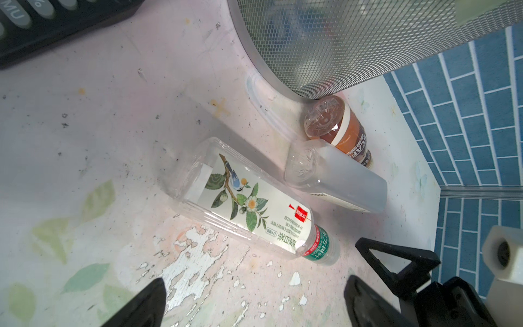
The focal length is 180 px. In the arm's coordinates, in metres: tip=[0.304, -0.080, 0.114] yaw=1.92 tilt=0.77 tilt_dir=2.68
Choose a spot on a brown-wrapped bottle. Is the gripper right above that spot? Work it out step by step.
Brown-wrapped bottle: pixel (331, 124)
Going straight down, the gripper lands at: (190, 238)
Offset right in the image ≈ 0.149 m
Offset up in the image ≈ 0.116 m
Image right, in the arm's axes = (cos(yaw), sin(yaw)) = (cos(1.92), sin(1.92)) = (-0.342, 0.940)
Image up, in the arm's axes = (-sin(yaw), cos(yaw)) = (-0.940, -0.342)
Move = offset right * image right + offset up * image up = 0.149 * (-0.342, 0.940) + 0.116 * (-0.940, -0.342) = (-0.160, 0.100) m
New position = tip + move = (0.304, -0.080) + (-0.160, 0.100) = (0.144, 0.020) m
Length of the move = sqrt((-0.160)^2 + 0.100^2) = 0.189 m
Lined up (within 0.02 m)? 0.189 >= 0.02, so no
